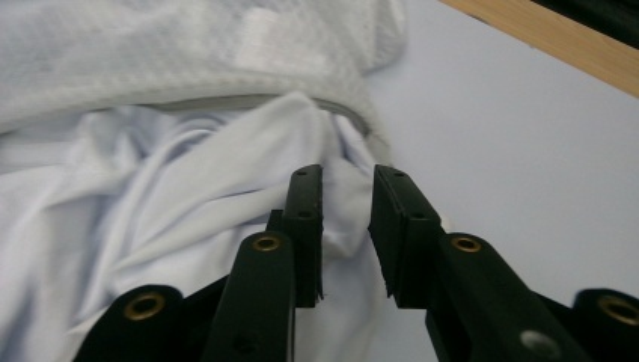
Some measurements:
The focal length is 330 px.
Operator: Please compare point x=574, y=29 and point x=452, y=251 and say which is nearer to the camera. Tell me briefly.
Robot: Closer: point x=452, y=251
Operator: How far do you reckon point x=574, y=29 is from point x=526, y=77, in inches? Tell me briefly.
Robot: They're about 3.8 inches apart.
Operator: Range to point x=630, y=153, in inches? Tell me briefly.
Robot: Approximately 9.8 inches.
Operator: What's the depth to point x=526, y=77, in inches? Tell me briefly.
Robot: Estimated at 10.6 inches.
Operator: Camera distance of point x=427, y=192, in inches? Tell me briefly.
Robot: It's roughly 8.6 inches from the lens.
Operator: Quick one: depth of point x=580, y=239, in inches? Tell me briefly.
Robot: It's 8.5 inches away.
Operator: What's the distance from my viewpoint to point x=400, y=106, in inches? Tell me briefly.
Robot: It's roughly 9.6 inches from the lens.
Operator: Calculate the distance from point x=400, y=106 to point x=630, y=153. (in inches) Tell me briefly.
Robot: They're about 7.1 inches apart.
